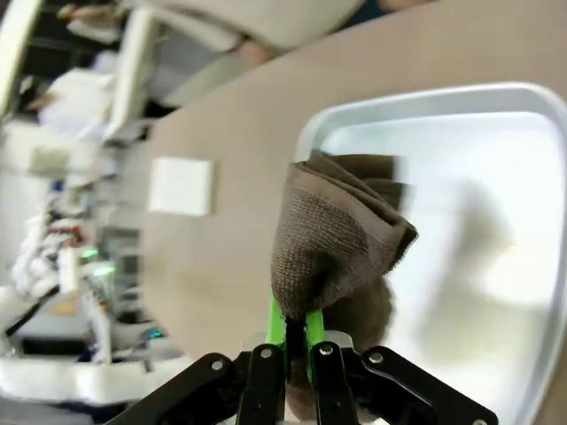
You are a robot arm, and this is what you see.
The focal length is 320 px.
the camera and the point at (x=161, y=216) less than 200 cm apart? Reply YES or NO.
YES
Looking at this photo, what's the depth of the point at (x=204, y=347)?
61.4 cm
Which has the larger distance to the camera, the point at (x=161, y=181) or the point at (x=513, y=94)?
the point at (x=161, y=181)
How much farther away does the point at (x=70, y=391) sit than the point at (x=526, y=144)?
43.9 cm
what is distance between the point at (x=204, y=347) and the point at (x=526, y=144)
63.3 cm
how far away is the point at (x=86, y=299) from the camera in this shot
255.5 cm
